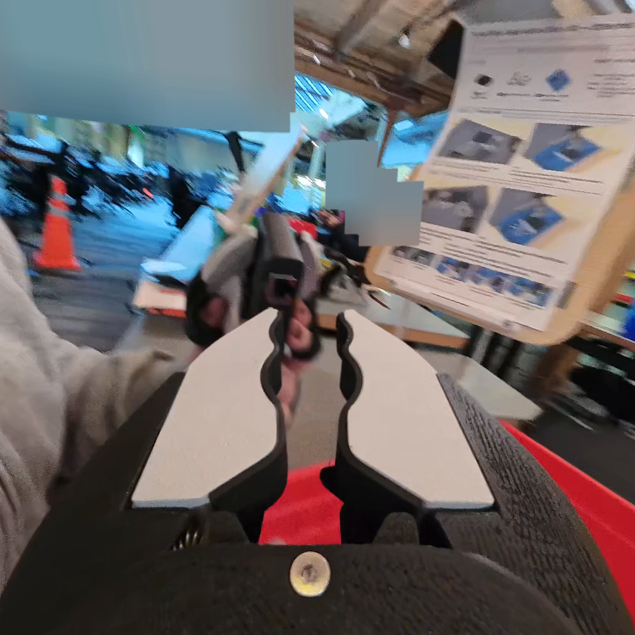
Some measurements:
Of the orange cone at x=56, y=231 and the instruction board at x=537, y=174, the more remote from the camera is the orange cone.
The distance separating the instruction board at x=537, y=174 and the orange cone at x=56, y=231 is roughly 339.7 cm.
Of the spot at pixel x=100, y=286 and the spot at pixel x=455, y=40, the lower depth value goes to the spot at pixel x=455, y=40.
